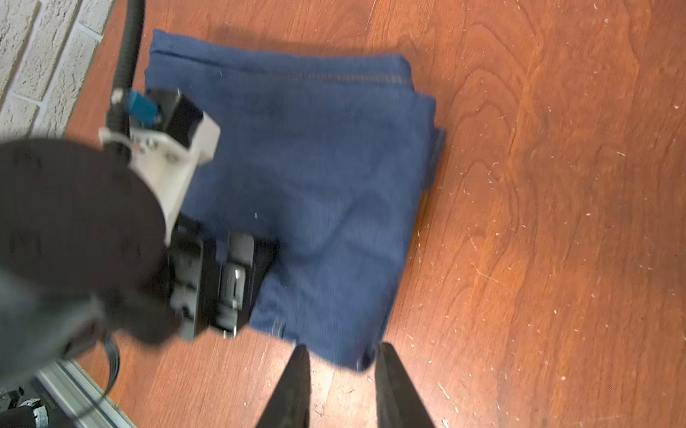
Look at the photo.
- Please report the distance between the lens and the point at column 436, row 398. Report lengths in cm.
= 21.8
- From the camera, how far is the point at column 290, row 206 in cm?
= 25.2
- Depth of the point at column 623, row 11 from the viewer in cm?
= 19.4
- Could you estimate how far the point at column 212, row 389 is from the camera in cm?
= 29.9
- Can you tell how far the point at column 465, row 316 is from the camera in cm?
= 21.5
- What depth does the camera see the point at column 399, row 334 at in cm?
= 23.2
